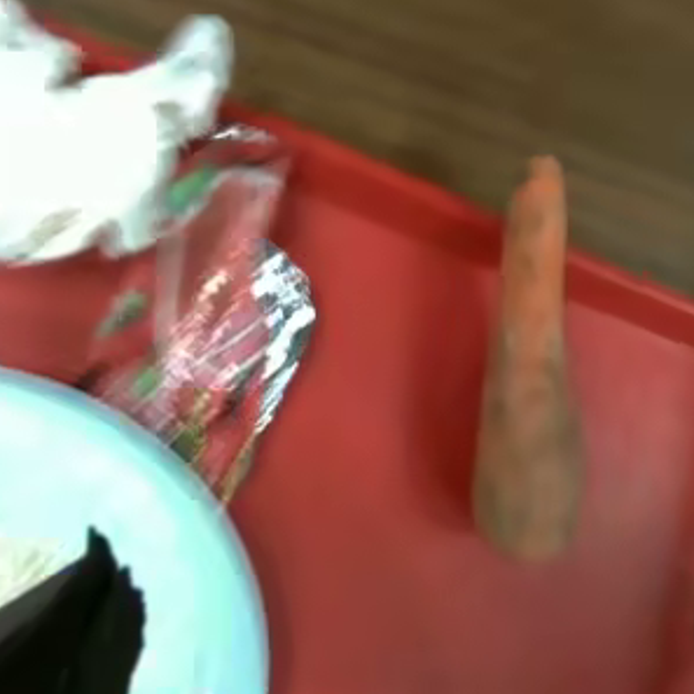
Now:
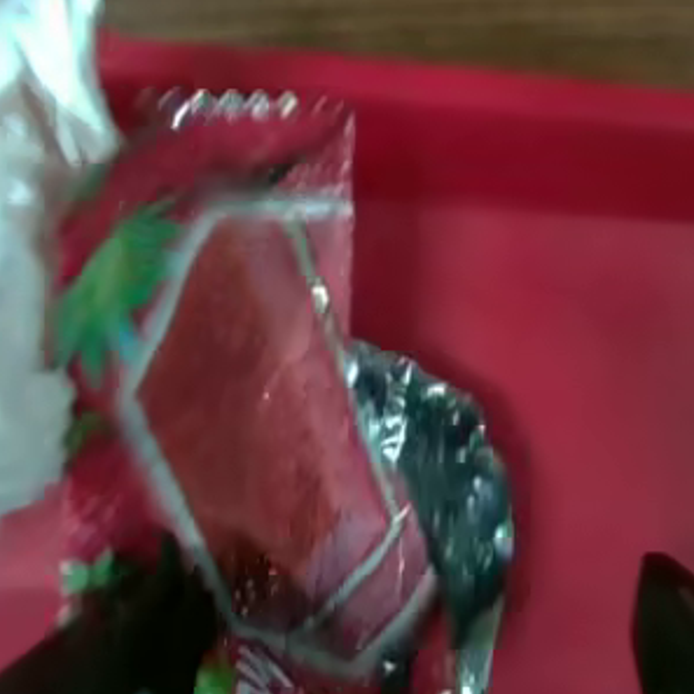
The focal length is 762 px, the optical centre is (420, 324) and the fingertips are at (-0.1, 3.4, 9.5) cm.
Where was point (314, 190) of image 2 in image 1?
[267, 174]
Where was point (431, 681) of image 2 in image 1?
[260, 395]
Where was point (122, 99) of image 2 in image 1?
[218, 118]
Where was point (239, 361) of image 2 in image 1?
[228, 229]
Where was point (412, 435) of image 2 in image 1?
[278, 282]
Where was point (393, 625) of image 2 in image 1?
[242, 365]
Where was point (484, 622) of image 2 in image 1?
[286, 372]
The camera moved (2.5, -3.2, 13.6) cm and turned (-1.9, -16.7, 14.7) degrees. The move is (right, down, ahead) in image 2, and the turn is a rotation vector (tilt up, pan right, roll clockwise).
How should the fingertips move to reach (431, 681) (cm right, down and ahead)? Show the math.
In image 1: (260, 395)
Lens distortion: small
Without the rotation = (260, 395) rotated by (1.9, 16.7, -14.7) degrees = (502, 378)
Disparity in y = 378 − 681 = -303 px
Pixels from centre = 378 − 324 = 54 px
Depth = (focal length × move down − pixels from centre × move ahead) / disparity = (762 × (-3.2) − 54 × 13.6) / (-303) = (-2438.4 − 734.4) / (-303) = -3172.8 / (-303) = 10.5 cm
Right of the camera = (x − centre x) × depth / focal length = (431 − 420) × 10.5 / 762 = 0.2 cm
Down from the camera = (y − centre y) × depth / focal length = (681 − 324) × 10.5 / 762 = 4.9 cm
Offset = (right, down, depth) − fingertips = (0.2, 4.9, 10.5) − (-0.1, 3.4, 9.5) = (0.3, 1.5, 1.0) cm
Would closing now pinch that exact spot? no
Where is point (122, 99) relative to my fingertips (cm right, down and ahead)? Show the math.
In image 1: (218, 118)
Lens distortion: small
Without the rotation = (218, 118) rotated by (1.9, 16.7, -14.7) degrees = (395, 128)
Disparity in x = 395 − 122 = 273 px
Pixels from centre = 395 − 420 = -25 px
Depth = (focal length × move right − pixels from centre × move ahead) / disparity = (762 × 2.5 − (-25) × 13.6) / 273 = (1905 − (-340)) / 273 = 2245 / 273 = 8.2 cm
Right of the camera = (x − centre x) × depth / focal length = (122 − 420) × 8.2 / 762 = -3.2 cm
Down from the camera = (y − centre y) × depth / focal length = (99 − 324) × 8.2 / 762 = -2.4 cm
Offset = (right, down, depth) − fingertips = (-3.2, -2.4, 8.2) − (-0.1, 3.4, 9.5) = (-3.1, -5.8, -1.3) cm
Would closing now pinch that exact spot? no
